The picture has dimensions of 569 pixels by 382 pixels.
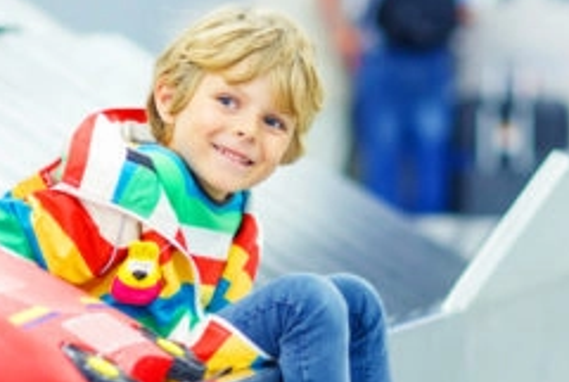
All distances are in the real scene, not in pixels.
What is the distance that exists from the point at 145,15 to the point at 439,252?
10218mm

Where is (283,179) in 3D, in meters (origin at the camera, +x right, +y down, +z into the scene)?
(0.00, -0.03, 5.79)

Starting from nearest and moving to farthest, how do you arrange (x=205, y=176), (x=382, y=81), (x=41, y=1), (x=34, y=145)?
(x=205, y=176) < (x=34, y=145) < (x=382, y=81) < (x=41, y=1)

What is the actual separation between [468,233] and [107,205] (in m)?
7.57

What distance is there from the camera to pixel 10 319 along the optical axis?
113 inches

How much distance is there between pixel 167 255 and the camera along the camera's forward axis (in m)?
3.35

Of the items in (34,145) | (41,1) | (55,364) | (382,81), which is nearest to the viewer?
(55,364)

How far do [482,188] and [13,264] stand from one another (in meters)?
9.29

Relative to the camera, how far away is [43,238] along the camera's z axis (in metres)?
3.25

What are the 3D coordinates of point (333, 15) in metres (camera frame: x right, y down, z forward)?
(0.27, -0.98, 12.20)

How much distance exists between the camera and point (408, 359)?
3.99 metres

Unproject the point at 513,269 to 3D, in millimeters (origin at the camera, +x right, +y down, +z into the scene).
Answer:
(495, 169, 4721)

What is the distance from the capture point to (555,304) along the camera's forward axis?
5303 mm

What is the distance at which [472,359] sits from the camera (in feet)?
14.9

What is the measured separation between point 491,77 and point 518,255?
8.03 meters

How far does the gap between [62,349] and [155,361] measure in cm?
23

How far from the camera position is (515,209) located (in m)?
4.74

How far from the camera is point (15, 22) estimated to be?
20.5 feet

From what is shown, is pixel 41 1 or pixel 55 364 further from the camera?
pixel 41 1

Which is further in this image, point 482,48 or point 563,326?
point 482,48

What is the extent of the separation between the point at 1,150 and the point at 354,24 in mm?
7815

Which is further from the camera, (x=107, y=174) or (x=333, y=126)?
(x=333, y=126)

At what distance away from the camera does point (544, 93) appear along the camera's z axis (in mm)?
12622
